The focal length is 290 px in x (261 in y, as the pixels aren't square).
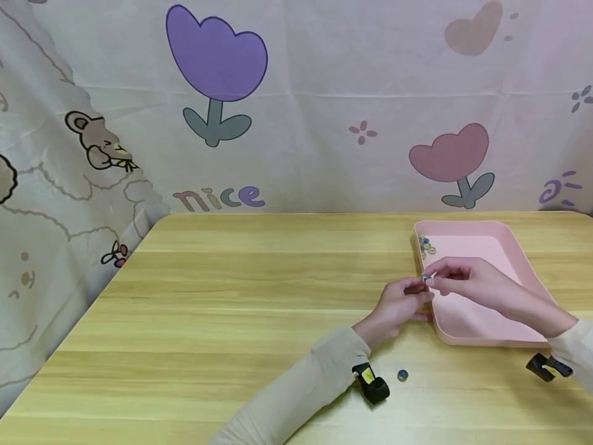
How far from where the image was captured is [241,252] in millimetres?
602

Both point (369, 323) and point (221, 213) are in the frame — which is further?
point (221, 213)

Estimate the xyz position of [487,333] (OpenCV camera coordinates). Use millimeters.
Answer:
(288, 187, 400)

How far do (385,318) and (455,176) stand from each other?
0.376 metres

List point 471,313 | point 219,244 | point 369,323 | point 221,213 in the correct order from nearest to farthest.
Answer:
point 369,323 → point 471,313 → point 219,244 → point 221,213

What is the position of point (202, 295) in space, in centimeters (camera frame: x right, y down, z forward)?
(-16.2, 14.1, 52.6)

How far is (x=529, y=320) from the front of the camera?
0.943ft

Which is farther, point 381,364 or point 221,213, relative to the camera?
point 221,213

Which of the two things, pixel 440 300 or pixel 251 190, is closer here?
pixel 440 300

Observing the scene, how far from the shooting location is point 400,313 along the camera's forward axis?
38.0 cm

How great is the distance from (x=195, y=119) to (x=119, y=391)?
0.472 m

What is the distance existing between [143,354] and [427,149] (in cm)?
60.2

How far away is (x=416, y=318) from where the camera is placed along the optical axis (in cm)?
43.3

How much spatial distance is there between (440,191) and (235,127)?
1.442 ft

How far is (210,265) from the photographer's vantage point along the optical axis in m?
0.580

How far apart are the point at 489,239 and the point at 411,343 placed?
0.292 m

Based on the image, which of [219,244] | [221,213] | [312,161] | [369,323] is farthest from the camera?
[221,213]

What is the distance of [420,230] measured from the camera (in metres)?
0.564

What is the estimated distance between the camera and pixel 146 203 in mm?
693

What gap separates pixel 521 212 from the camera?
594 mm

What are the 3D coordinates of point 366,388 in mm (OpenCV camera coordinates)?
(87, 227, 346)

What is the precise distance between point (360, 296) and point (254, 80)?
0.430 m

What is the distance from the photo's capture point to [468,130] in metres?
0.484
